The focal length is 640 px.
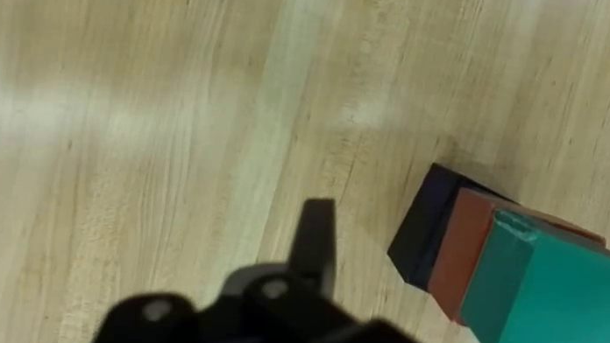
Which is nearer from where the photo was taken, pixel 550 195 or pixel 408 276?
pixel 408 276

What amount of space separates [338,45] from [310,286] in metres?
0.296

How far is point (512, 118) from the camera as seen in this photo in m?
0.406

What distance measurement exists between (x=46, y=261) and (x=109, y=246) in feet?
0.120

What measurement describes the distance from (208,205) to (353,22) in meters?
0.145

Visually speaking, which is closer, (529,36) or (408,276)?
(408,276)

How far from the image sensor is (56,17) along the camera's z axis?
1.291ft

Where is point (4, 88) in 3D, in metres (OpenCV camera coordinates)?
(-0.171, -0.048, 0.398)

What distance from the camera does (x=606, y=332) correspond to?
0.656ft

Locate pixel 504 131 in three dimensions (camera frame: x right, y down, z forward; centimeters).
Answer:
(13.0, -2.6, 40.7)

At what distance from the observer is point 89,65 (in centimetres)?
39.7

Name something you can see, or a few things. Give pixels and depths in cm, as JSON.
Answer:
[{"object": "dark blocks", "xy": [428, 228], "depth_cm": 34.9}, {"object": "green cube", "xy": [570, 308], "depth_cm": 19.9}, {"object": "orange cube", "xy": [459, 255], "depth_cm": 26.4}]

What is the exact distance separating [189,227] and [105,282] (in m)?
0.059

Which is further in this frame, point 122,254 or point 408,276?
point 122,254

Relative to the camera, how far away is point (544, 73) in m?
0.403

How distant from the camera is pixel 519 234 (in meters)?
0.211

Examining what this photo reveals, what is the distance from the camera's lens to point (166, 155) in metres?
0.405

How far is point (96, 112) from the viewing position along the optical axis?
15.78 inches
